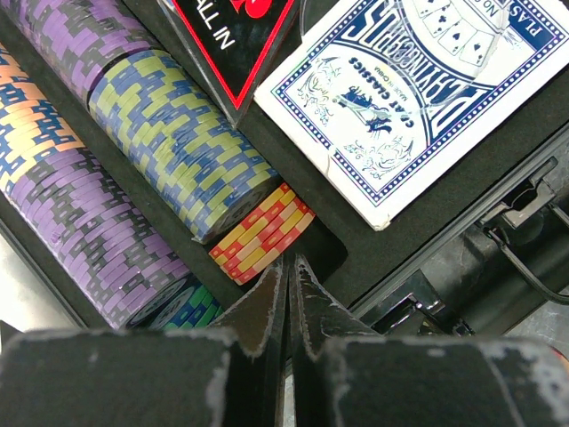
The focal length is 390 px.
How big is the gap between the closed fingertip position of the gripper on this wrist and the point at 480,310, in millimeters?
84

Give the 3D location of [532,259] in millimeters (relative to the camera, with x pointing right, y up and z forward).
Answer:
(101, -19, 154)

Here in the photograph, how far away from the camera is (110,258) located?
14.1 cm

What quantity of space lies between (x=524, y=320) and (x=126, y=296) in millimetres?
175

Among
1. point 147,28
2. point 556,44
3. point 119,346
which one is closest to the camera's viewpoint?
point 119,346

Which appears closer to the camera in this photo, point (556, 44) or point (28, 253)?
point (556, 44)

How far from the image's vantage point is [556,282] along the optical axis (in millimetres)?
154

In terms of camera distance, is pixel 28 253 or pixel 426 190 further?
pixel 28 253

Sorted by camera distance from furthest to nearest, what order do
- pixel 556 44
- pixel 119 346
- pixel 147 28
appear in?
pixel 147 28
pixel 556 44
pixel 119 346

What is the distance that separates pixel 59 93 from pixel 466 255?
0.193 meters

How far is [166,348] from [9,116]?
158mm

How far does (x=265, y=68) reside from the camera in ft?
0.442

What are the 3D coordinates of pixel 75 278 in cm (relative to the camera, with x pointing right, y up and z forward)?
(-7.9, -2.5, 14.6)

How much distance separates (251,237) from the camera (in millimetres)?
136

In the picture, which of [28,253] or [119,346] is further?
[28,253]

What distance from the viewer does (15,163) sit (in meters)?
0.146

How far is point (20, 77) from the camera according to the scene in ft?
0.522

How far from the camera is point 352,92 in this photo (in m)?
0.128

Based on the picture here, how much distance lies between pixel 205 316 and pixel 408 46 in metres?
0.117

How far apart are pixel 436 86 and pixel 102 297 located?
0.451 feet

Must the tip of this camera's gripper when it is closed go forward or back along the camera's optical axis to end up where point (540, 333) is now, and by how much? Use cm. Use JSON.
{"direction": "forward", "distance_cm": 2.5}

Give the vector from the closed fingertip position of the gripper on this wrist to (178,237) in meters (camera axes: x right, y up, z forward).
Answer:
(-0.043, 0.010, 0.002)

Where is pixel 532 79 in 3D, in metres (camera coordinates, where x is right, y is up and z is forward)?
(0.079, 0.042, 0.119)

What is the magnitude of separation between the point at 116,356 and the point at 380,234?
0.375ft

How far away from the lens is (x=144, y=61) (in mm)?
138

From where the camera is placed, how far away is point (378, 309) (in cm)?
14.1

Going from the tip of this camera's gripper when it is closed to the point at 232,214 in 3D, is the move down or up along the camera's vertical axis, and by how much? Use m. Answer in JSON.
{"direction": "up", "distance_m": 0.019}
